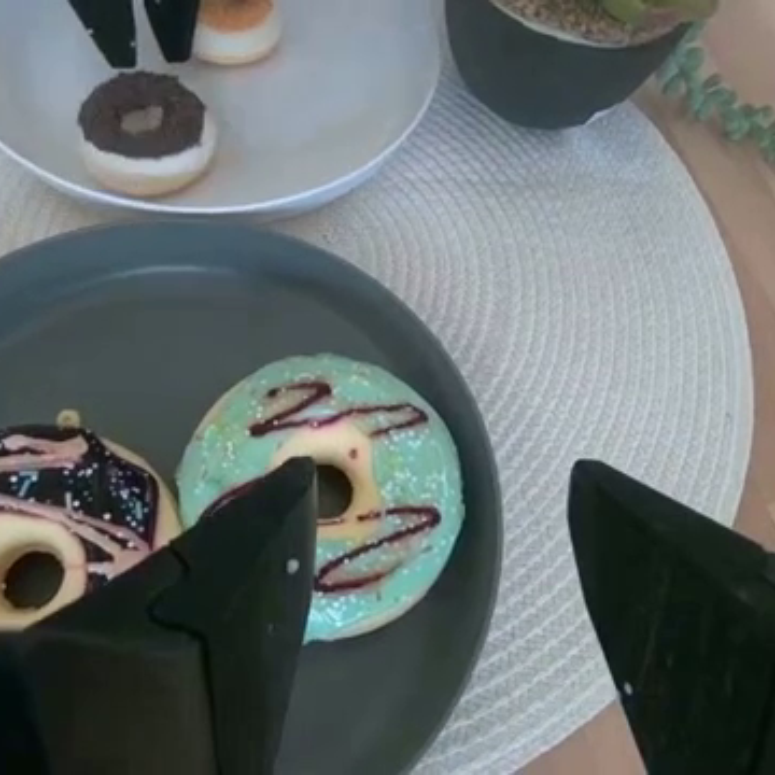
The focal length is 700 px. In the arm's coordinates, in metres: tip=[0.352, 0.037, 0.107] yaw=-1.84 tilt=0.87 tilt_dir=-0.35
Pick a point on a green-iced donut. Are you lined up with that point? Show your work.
Green-iced donut: pixel (321, 407)
Where the gripper would land if it went straight down: (390, 614)
Error right in the image: about -0.021 m
Error up in the image: about 0.056 m
Image right, in the arm's axes = (cos(yaw), sin(yaw)) = (cos(-1.84), sin(-1.84)) = (-0.266, -0.964)
Image up, in the arm's axes = (-sin(yaw), cos(yaw)) = (0.964, -0.266)
Move = error right * image right + error up * image up = -0.021 * (-0.266, -0.964) + 0.056 * (0.964, -0.266) = (0.060, 0.005) m
New position = tip + move = (0.352, 0.037) + (0.060, 0.005) = (0.412, 0.042) m
Length of the move = sqrt(0.060^2 + 0.005^2) = 0.060 m
Lined up (within 0.02 m)? 0.060 >= 0.02, so no
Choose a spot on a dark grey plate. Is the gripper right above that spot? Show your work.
Dark grey plate: pixel (115, 323)
Where the gripper would land if it went straight down: (390, 614)
Error right in the image: about -0.092 m
Error up in the image: about 0.095 m
Image right, in the arm's axes = (cos(yaw), sin(yaw)) = (cos(-1.84), sin(-1.84)) = (-0.266, -0.964)
Image up, in the arm's axes = (-sin(yaw), cos(yaw)) = (0.964, -0.266)
Move = error right * image right + error up * image up = -0.092 * (-0.266, -0.964) + 0.095 * (0.964, -0.266) = (0.116, 0.063) m
New position = tip + move = (0.352, 0.037) + (0.116, 0.063) = (0.468, 0.100) m
Length of the move = sqrt(0.116^2 + 0.063^2) = 0.132 m
Lined up (within 0.02 m)? 0.132 >= 0.02, so no
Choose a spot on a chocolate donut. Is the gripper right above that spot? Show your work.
Chocolate donut: pixel (37, 491)
Where the gripper would land if it went straight down: (390, 614)
Error right in the image: about -0.093 m
Error up in the image: about 0.026 m
Image right, in the arm's axes = (cos(yaw), sin(yaw)) = (cos(-1.84), sin(-1.84)) = (-0.266, -0.964)
Image up, in the arm's axes = (-sin(yaw), cos(yaw)) = (0.964, -0.266)
Move = error right * image right + error up * image up = -0.093 * (-0.266, -0.964) + 0.026 * (0.964, -0.266) = (0.050, 0.083) m
New position = tip + move = (0.352, 0.037) + (0.050, 0.083) = (0.402, 0.120) m
Length of the move = sqrt(0.050^2 + 0.083^2) = 0.097 m
Lined up (within 0.02 m)? 0.097 >= 0.02, so no
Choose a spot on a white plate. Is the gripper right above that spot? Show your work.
White plate: pixel (315, 108)
Where the gripper would land if it went straight down: (390, 614)
Error right in the image: about -0.029 m
Error up in the image: about 0.207 m
Image right, in the arm's axes = (cos(yaw), sin(yaw)) = (cos(-1.84), sin(-1.84)) = (-0.266, -0.964)
Image up, in the arm's axes = (-sin(yaw), cos(yaw)) = (0.964, -0.266)
Move = error right * image right + error up * image up = -0.029 * (-0.266, -0.964) + 0.207 * (0.964, -0.266) = (0.207, -0.027) m
New position = tip + move = (0.352, 0.037) + (0.207, -0.027) = (0.559, 0.010) m
Length of the move = sqrt(0.207^2 + (-0.027)^2) = 0.209 m
Lined up (within 0.02 m)? 0.209 >= 0.02, so no
